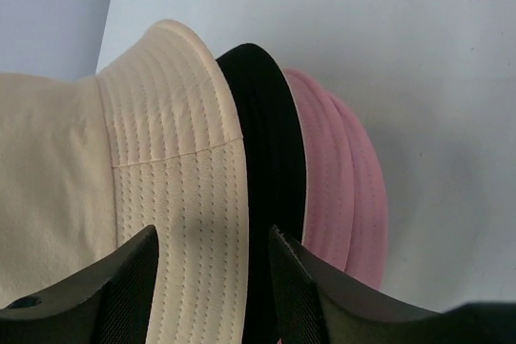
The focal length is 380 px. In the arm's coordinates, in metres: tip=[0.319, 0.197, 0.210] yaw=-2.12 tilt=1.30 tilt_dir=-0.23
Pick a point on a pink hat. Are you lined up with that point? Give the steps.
Pink hat: pixel (345, 206)
Spot straight below the gripper: (241, 230)
Error right in the image: about 0.018 m
Error up in the image: about 0.016 m
Image right, in the arm's axes = (cos(yaw), sin(yaw)) = (cos(-2.12), sin(-2.12)) = (-0.522, -0.853)
Image up, in the arm's axes = (-sin(yaw), cos(yaw)) = (0.853, -0.522)
Move = error right * image right + error up * image up = 0.018 * (-0.522, -0.853) + 0.016 * (0.853, -0.522) = (0.004, -0.024) m
Target = tip + move = (0.319, 0.197) + (0.004, -0.024) = (0.323, 0.173) m
Length of the move = sqrt(0.004^2 + (-0.024)^2) = 0.024 m
Lined up (within 0.02 m)? 0.024 >= 0.02, so no
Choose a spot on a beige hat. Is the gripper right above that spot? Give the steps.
Beige hat: pixel (38, 173)
Spot straight below the gripper: (241, 230)
Error right in the image: about -0.058 m
Error up in the image: about 0.026 m
Image right, in the arm's axes = (cos(yaw), sin(yaw)) = (cos(-2.12), sin(-2.12)) = (-0.522, -0.853)
Image up, in the arm's axes = (-sin(yaw), cos(yaw)) = (0.853, -0.522)
Move = error right * image right + error up * image up = -0.058 * (-0.522, -0.853) + 0.026 * (0.853, -0.522) = (0.052, 0.036) m
Target = tip + move = (0.319, 0.197) + (0.052, 0.036) = (0.371, 0.233) m
Length of the move = sqrt(0.052^2 + 0.036^2) = 0.063 m
Lined up (within 0.02 m)? 0.063 >= 0.02, so no
